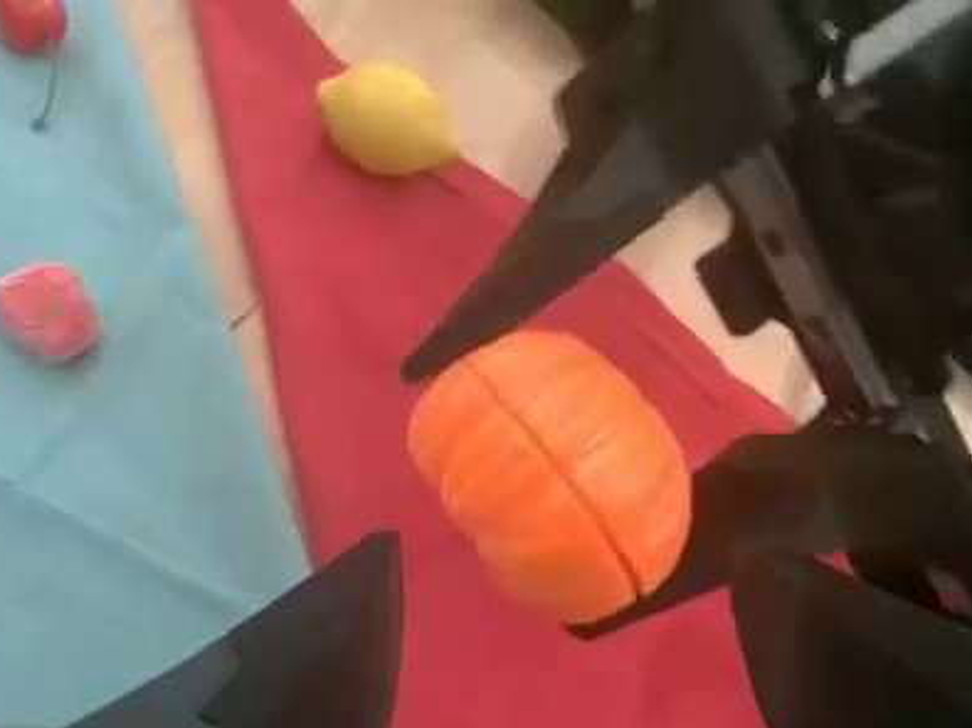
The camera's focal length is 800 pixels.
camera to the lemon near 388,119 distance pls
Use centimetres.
32.1 centimetres.
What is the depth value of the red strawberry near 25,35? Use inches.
11.2 inches.
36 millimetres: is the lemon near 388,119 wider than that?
Yep.
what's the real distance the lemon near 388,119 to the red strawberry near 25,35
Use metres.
0.132 metres.
